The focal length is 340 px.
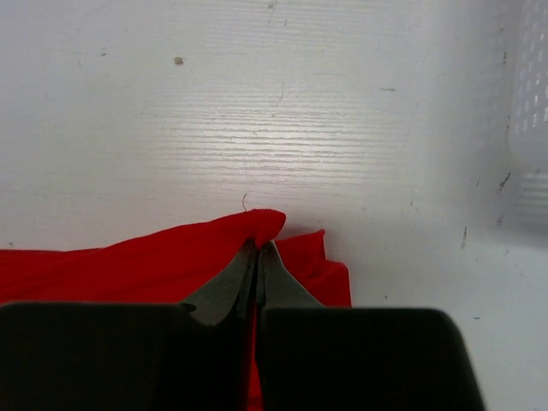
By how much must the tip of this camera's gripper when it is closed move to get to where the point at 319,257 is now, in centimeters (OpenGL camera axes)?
(3.7, -1.5, -7.8)

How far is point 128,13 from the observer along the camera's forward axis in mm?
234

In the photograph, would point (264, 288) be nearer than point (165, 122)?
Yes

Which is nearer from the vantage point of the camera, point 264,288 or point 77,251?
point 264,288

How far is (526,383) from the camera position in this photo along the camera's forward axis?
0.224m

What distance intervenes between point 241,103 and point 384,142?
0.327 feet

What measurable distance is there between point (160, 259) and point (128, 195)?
0.051 m

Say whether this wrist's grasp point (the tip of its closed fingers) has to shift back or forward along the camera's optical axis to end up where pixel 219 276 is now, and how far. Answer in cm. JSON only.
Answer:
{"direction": "back", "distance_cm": 5.0}

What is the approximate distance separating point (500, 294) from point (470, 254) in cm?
3.3

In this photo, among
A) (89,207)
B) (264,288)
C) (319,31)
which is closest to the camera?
(264,288)

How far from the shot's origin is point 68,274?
0.810ft

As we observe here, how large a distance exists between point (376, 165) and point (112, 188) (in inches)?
7.36

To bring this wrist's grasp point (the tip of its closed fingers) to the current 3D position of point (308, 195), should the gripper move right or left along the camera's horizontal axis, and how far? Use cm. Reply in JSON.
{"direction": "right", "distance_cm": 3.0}

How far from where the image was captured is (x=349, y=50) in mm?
222

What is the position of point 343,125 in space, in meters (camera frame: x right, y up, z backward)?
(0.047, 0.057, -0.225)

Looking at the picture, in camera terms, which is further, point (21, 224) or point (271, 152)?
point (21, 224)

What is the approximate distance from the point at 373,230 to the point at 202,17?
188 mm

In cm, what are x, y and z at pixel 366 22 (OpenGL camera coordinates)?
(6.1, 12.4, -22.0)

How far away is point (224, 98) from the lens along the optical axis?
0.231 metres

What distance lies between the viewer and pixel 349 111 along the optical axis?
224mm

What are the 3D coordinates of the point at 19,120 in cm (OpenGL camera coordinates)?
(-18.9, 6.7, -24.6)

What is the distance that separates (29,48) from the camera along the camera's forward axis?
0.792 ft

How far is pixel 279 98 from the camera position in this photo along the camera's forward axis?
0.228m

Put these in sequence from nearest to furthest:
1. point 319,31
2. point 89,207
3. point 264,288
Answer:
point 264,288, point 319,31, point 89,207

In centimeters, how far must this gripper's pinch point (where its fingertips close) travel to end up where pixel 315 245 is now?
8.4

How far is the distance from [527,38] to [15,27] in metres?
0.345

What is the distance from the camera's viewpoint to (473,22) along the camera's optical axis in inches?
8.40
